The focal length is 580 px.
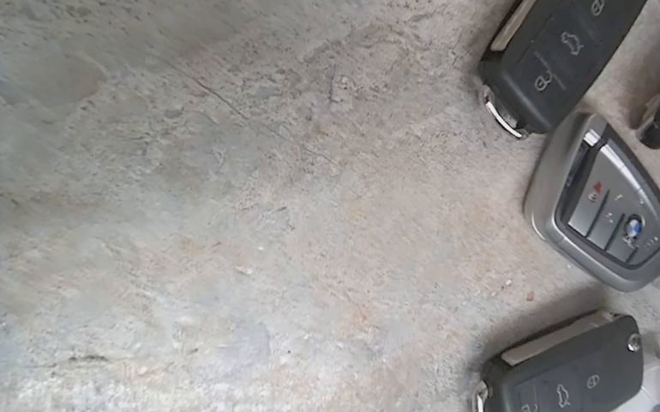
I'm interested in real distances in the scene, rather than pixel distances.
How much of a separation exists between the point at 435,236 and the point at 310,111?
0.057 metres

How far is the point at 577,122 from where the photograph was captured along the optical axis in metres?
0.181

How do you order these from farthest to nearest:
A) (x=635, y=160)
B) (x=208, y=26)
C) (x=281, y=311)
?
(x=635, y=160), (x=281, y=311), (x=208, y=26)

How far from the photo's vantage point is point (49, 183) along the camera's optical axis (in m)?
0.138

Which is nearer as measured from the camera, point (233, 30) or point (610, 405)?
point (233, 30)

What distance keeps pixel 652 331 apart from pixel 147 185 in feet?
0.669

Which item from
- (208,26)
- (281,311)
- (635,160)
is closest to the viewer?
(208,26)

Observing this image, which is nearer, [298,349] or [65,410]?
[65,410]

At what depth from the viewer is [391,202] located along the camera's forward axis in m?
0.172

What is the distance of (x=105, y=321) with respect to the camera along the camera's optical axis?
5.93 inches

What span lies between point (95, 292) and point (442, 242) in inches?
3.96

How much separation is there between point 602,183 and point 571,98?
33 millimetres

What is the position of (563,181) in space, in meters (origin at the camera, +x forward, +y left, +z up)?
(0.179, -0.074, 0.008)

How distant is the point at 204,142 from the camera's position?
0.486ft

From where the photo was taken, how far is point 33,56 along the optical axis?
130 mm

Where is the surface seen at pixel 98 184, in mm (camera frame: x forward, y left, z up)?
(142, 56, 5)

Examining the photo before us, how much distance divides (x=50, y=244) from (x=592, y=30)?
156 millimetres

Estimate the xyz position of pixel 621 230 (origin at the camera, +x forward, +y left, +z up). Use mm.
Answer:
(193, -100, -8)

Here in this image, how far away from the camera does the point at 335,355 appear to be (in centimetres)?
17.8

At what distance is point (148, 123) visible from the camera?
0.142 m

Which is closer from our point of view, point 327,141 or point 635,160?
point 327,141

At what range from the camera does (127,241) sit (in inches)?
5.81

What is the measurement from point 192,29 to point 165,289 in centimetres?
6.3
